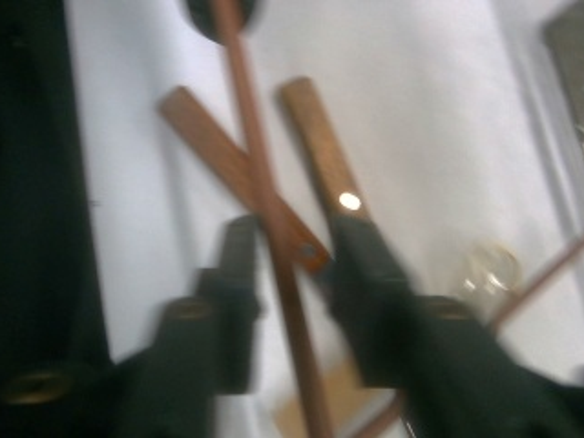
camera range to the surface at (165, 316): 67 mm.
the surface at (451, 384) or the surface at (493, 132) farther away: The surface at (493, 132).
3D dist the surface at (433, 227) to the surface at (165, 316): 154 mm.
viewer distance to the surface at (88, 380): 58 mm.
